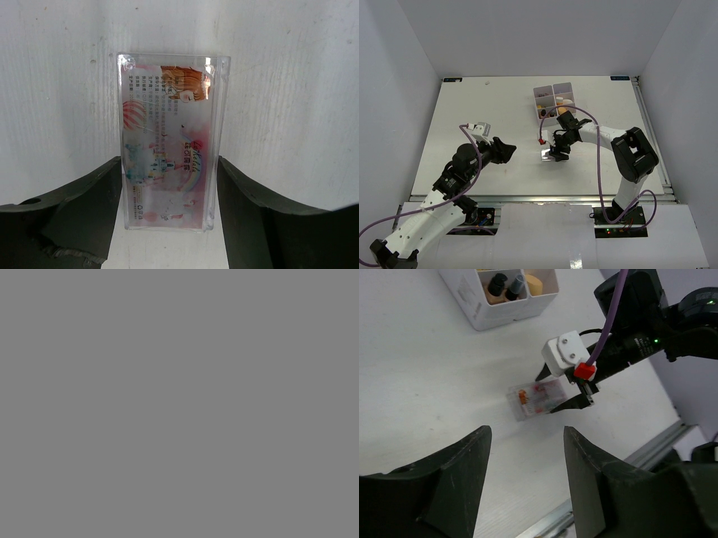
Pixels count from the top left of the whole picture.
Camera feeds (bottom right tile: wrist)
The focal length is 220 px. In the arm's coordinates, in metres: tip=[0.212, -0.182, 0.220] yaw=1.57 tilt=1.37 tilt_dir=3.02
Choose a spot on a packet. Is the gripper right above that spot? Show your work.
Packet: pixel (535, 399)
Where the gripper would land: (459, 472)
Error right in the picture ≈ 0.113 m
Error up in the picture ≈ 0.135 m
Picture right, in the arm's axes = (cos(yaw), sin(yaw)) = (cos(1.57), sin(1.57)) = (0.001, 1.000)
Picture up, in the arm's axes = (-sin(yaw), cos(yaw)) = (-1.000, 0.001)
Move = error right * picture right + error up * picture up = 0.113 * (0.001, 1.000) + 0.135 * (-1.000, 0.001) = (-0.135, 0.113) m
Goal = tip + move = (0.212, -0.182) + (-0.135, 0.113) = (0.077, -0.069) m
Length of the move = sqrt((-0.135)^2 + 0.113^2) = 0.176 m
Lined up (within 0.02 m)? 0.176 >= 0.02, so no
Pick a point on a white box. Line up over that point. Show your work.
White box: pixel (500, 316)
Where the gripper would land: (459, 472)
Error right in the picture ≈ 0.021 m
Error up in the picture ≈ 0.268 m
Picture right, in the arm's axes = (cos(yaw), sin(yaw)) = (cos(1.57), sin(1.57)) = (0.001, 1.000)
Picture up, in the arm's axes = (-sin(yaw), cos(yaw)) = (-1.000, 0.001)
Move = error right * picture right + error up * picture up = 0.021 * (0.001, 1.000) + 0.268 * (-1.000, 0.001) = (-0.268, 0.021) m
Goal = tip + move = (0.212, -0.182) + (-0.268, 0.021) = (-0.056, -0.161) m
Length of the move = sqrt((-0.268)^2 + 0.021^2) = 0.269 m
Already lined up (within 0.02 m)? 0.269 >= 0.02, so no
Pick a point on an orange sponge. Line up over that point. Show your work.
Orange sponge: pixel (535, 282)
Where the gripper would land: (459, 472)
Error right in the picture ≈ 0.068 m
Error up in the picture ≈ 0.335 m
Picture right, in the arm's axes = (cos(yaw), sin(yaw)) = (cos(1.57), sin(1.57)) = (0.001, 1.000)
Picture up, in the arm's axes = (-sin(yaw), cos(yaw)) = (-1.000, 0.001)
Move = error right * picture right + error up * picture up = 0.068 * (0.001, 1.000) + 0.335 * (-1.000, 0.001) = (-0.335, 0.068) m
Goal = tip + move = (0.212, -0.182) + (-0.335, 0.068) = (-0.123, -0.114) m
Length of the move = sqrt((-0.335)^2 + 0.068^2) = 0.342 m
Already lined up (within 0.02 m)? 0.342 >= 0.02, so no
